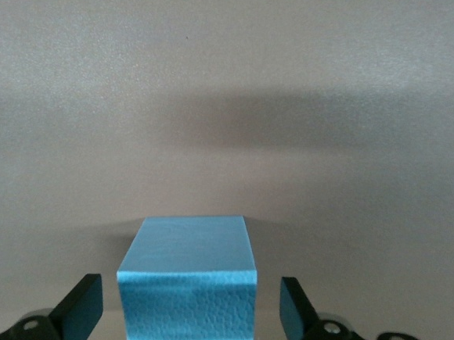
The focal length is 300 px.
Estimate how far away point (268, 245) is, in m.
0.189
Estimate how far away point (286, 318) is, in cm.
13.8
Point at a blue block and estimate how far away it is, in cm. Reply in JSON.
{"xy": [189, 302], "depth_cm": 12.5}
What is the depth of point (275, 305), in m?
0.199
